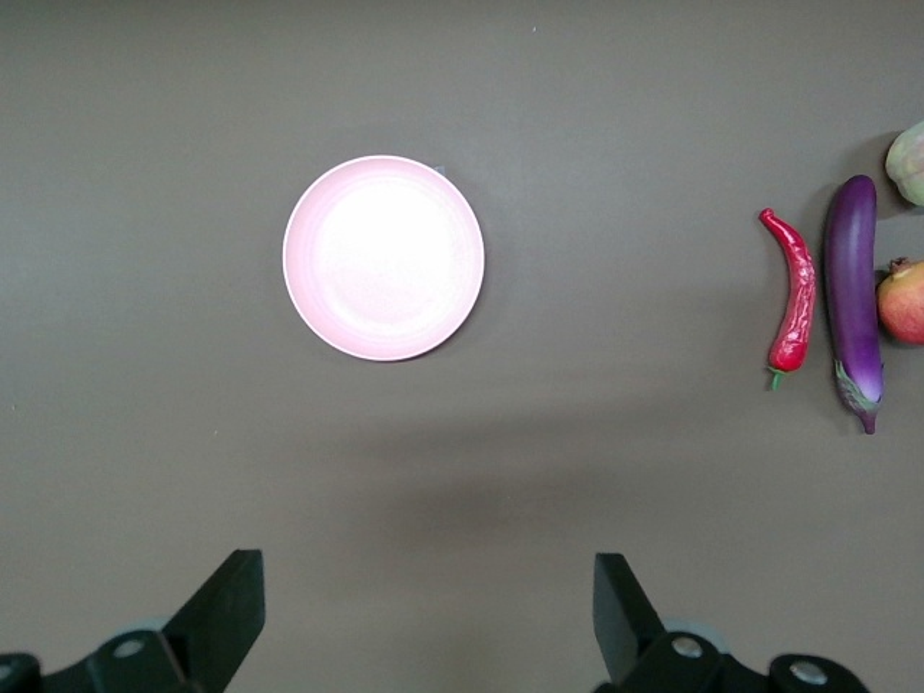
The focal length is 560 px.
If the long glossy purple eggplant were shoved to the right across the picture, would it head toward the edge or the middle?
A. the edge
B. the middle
A. the edge
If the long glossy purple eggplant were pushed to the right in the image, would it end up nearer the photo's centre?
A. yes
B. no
B. no
